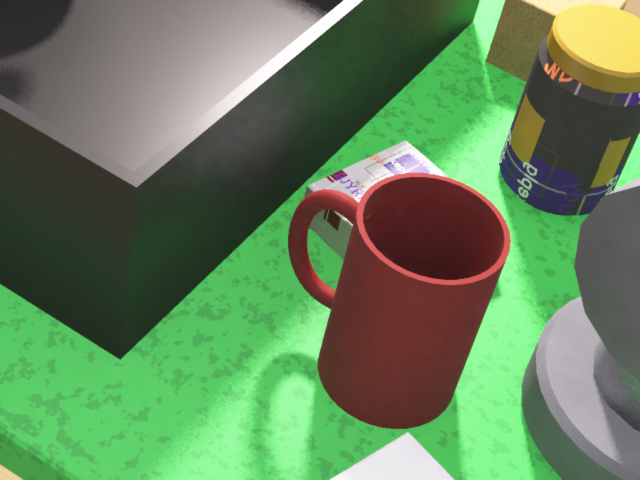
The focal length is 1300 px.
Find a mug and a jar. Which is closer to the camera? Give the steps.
Mug: at (396, 312), depth ≈ 59.4 cm
Jar: at (576, 112), depth ≈ 72.8 cm
Compare the depths: 59.4 < 72.8
Closer to the camera: mug
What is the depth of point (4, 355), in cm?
64.4
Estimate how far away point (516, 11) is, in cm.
85.0
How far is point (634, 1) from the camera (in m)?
2.381
